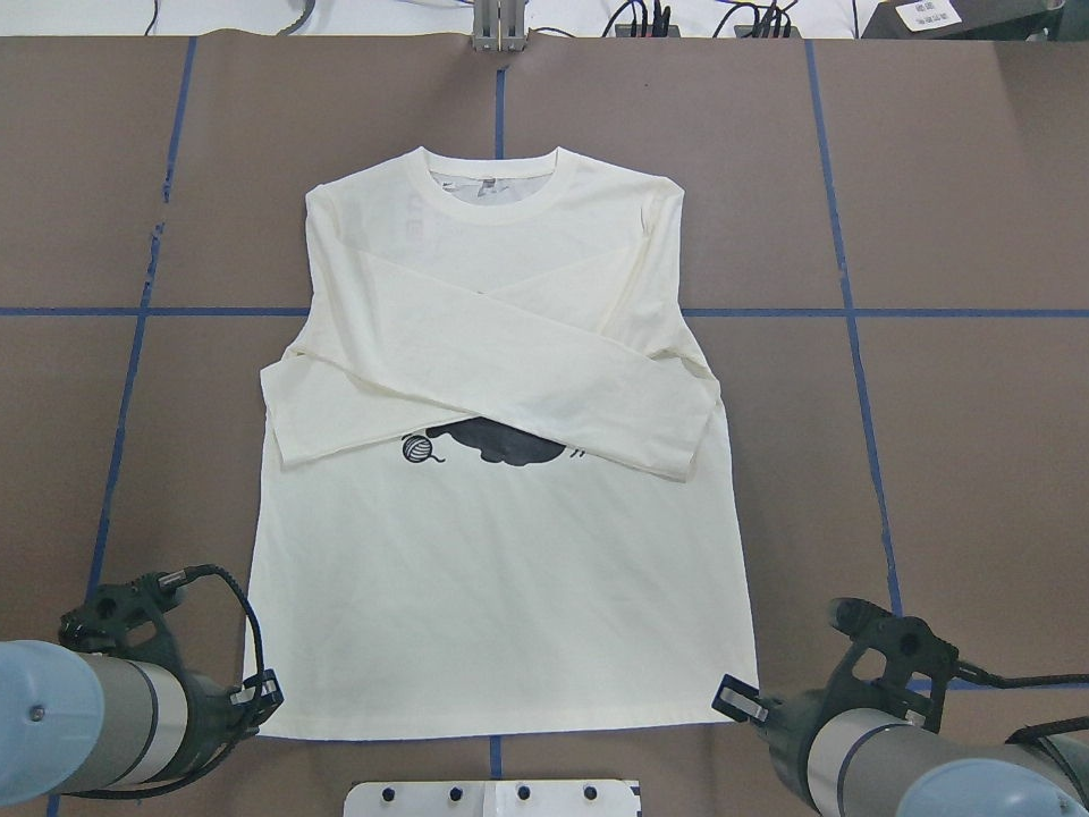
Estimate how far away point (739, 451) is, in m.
0.844
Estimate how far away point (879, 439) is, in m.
0.852
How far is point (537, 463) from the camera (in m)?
0.831
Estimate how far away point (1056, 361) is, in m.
0.889
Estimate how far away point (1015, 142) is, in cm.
98.6
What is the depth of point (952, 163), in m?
0.982
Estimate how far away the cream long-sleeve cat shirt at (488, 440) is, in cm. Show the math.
Physical size ≈ 46.4 cm
Edge pixels: (267, 446), (709, 434)
Size in the image = sqrt((709 - 267)^2 + (446 - 434)^2) = 442 px
Focal length ≈ 790 px
Distance = focal length * physical size / size in the image = 790 * 46.4 / 442 = 82.9 cm
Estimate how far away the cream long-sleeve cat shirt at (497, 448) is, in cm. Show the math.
Physical size ≈ 64.4 cm
Edge pixels: (489, 162), (505, 734)
Size in the image = sqrt((505 - 489)^2 + (734 - 162)^2) = 572 px
Distance = focal length * physical size / size in the image = 790 * 64.4 / 572 = 88.9 cm
